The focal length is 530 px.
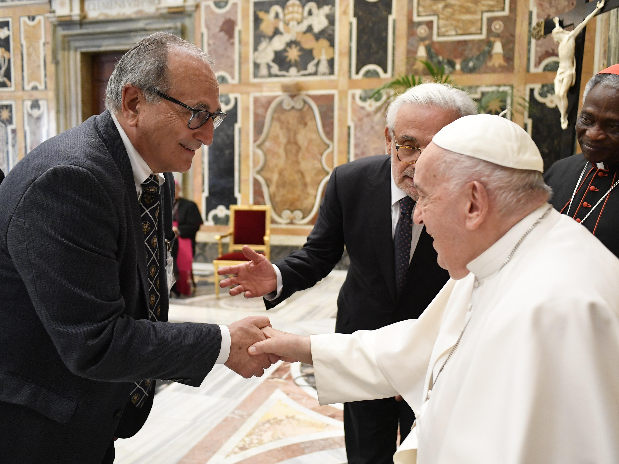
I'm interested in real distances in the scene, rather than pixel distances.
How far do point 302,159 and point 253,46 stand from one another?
6.77 feet

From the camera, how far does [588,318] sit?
110 centimetres

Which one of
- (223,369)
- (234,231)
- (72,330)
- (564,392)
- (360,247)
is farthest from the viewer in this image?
(234,231)

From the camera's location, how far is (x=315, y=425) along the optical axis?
3.49 metres

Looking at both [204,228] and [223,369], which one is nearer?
[223,369]

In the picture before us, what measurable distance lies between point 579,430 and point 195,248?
25.3ft

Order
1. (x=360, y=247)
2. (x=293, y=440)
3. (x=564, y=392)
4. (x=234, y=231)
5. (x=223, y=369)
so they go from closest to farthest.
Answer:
(x=564, y=392), (x=360, y=247), (x=293, y=440), (x=223, y=369), (x=234, y=231)

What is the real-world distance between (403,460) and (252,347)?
63cm

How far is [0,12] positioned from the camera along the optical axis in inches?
396

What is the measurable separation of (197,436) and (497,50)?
697cm

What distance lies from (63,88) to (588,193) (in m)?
9.85

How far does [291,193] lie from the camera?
8.96 meters

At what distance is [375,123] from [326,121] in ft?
2.70

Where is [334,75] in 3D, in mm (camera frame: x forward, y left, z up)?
(8597, -398, 2529)

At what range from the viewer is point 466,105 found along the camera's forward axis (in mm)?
2043

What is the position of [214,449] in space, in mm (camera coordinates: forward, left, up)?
(3161, 564, -1290)

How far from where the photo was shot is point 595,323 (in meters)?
1.11

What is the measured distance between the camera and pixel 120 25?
9508 millimetres

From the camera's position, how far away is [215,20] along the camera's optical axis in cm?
901

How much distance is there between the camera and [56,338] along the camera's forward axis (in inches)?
53.8

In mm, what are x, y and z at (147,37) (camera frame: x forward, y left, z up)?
(1640, 497, 597)

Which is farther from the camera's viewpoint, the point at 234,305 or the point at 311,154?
the point at 311,154

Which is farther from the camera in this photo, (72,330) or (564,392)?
(72,330)
